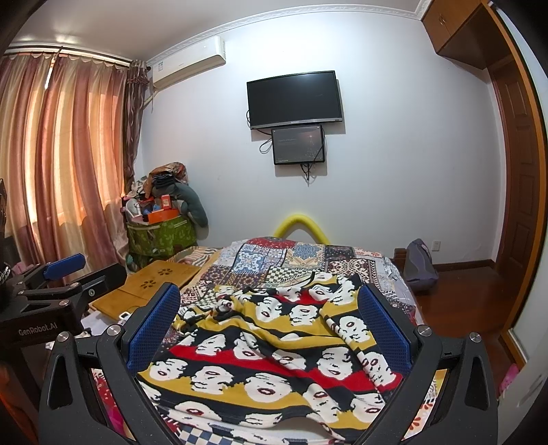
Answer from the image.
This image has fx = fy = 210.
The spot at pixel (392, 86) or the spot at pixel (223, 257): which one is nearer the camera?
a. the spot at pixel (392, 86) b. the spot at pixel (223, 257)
b.
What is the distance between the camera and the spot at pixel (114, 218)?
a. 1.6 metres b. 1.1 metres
a.
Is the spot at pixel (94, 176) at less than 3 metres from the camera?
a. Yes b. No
a.
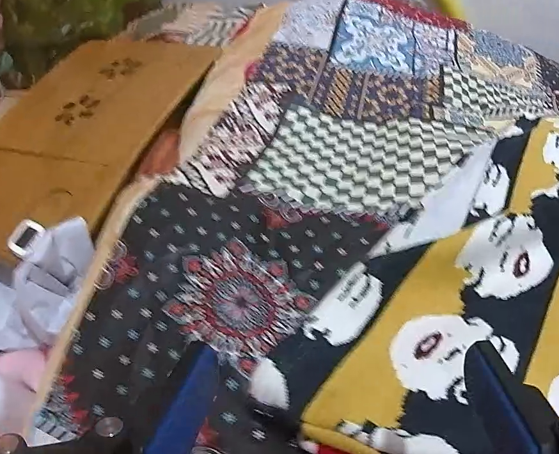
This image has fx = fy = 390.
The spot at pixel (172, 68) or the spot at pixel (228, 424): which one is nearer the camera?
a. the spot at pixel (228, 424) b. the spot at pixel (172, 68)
a.
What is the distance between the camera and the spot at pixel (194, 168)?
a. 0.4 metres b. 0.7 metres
a.
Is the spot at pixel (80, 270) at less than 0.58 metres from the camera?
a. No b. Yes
b.
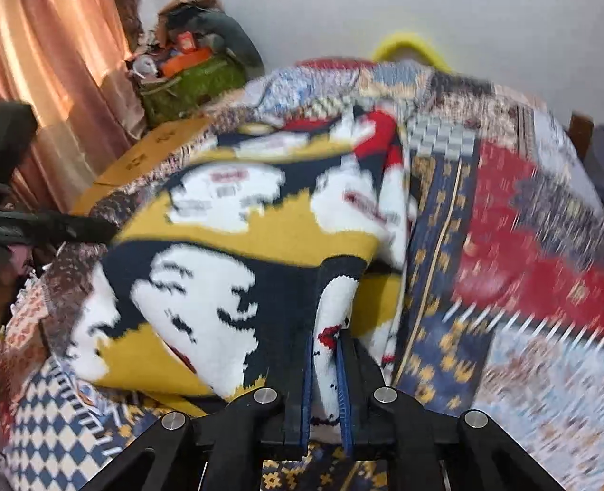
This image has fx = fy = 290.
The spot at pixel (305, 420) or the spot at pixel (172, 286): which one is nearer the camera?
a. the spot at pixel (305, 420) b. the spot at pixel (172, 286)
a.
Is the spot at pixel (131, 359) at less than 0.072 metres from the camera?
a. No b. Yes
a.
